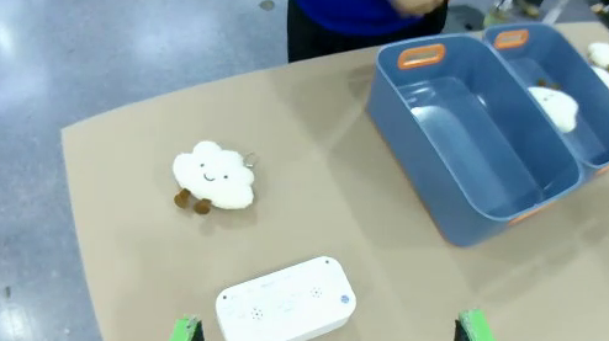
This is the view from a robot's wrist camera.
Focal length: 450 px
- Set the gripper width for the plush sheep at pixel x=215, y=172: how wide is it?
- Approximately 90 millimeters.
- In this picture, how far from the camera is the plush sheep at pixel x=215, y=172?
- Approximately 497 millimeters.
